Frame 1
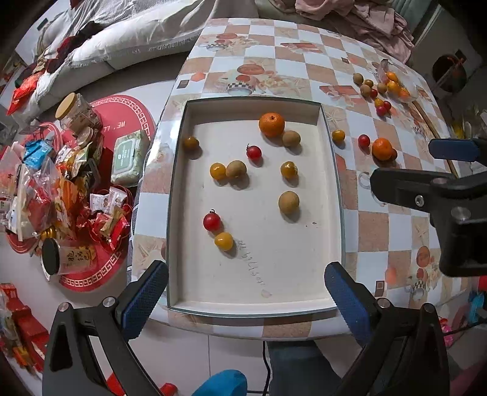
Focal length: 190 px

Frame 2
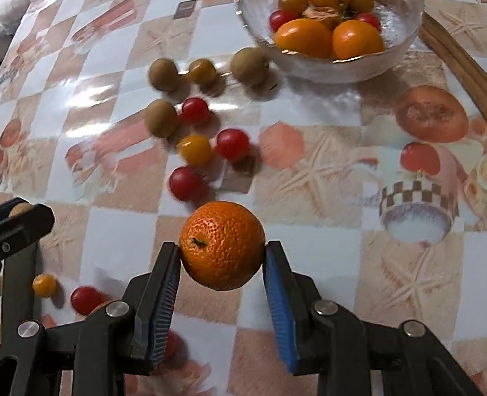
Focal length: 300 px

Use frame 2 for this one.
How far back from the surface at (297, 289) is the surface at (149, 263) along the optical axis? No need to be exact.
by 11 cm
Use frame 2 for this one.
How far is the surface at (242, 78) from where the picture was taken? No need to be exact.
Estimated at 19 cm.
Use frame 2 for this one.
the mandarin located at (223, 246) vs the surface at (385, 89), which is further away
The surface at (385, 89).
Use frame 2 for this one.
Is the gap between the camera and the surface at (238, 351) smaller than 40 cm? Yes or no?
yes
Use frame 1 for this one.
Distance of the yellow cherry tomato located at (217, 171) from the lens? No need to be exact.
Maybe 23 cm.
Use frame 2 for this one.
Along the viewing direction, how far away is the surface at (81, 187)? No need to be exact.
I'd say 23 cm.
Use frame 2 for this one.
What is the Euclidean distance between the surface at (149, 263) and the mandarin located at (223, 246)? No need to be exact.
approx 10 cm
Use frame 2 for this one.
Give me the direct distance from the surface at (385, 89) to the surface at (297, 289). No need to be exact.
About 15 cm.
